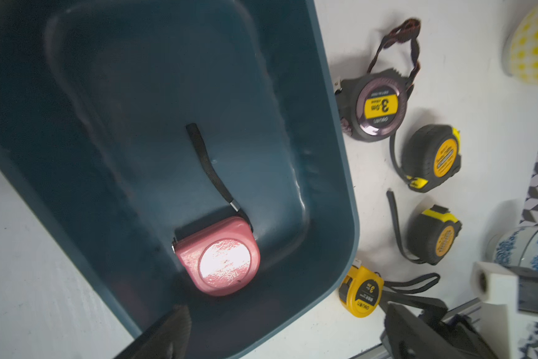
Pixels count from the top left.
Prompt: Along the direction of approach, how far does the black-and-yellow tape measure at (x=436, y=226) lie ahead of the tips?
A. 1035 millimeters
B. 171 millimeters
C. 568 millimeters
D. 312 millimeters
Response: B. 171 millimeters

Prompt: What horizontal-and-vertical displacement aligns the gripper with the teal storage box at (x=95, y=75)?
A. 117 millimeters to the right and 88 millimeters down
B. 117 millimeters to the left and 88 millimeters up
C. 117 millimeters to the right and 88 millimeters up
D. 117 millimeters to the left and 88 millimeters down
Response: B. 117 millimeters to the left and 88 millimeters up

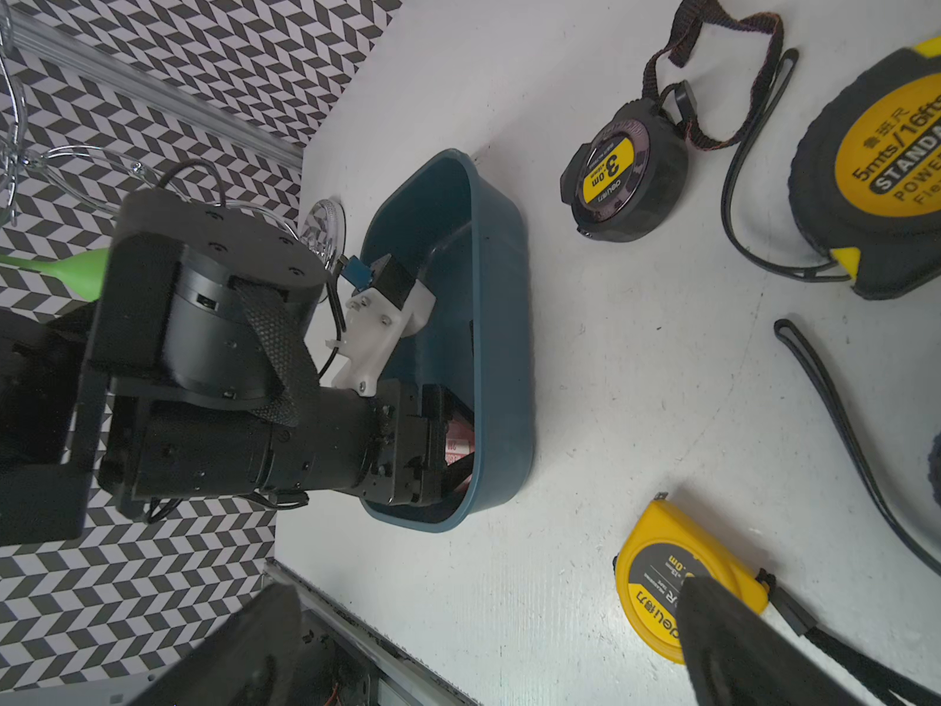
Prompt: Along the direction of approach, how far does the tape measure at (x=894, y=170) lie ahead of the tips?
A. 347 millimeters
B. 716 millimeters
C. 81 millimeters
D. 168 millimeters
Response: C. 81 millimeters

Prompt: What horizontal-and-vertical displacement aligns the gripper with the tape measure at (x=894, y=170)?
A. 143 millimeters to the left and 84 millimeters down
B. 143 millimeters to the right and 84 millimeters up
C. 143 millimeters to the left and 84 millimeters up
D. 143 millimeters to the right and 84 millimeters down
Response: B. 143 millimeters to the right and 84 millimeters up

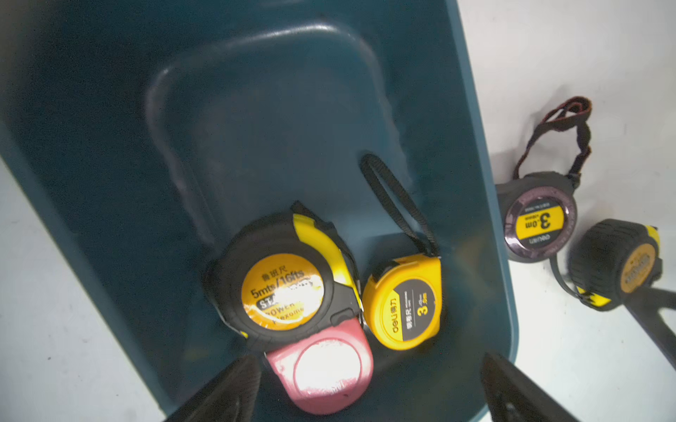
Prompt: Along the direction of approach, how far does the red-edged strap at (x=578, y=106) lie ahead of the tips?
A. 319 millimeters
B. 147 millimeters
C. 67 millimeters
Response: B. 147 millimeters

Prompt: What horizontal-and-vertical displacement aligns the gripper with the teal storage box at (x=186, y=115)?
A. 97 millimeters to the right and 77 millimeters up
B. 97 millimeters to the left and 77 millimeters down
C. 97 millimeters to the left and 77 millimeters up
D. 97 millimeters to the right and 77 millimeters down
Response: C. 97 millimeters to the left and 77 millimeters up

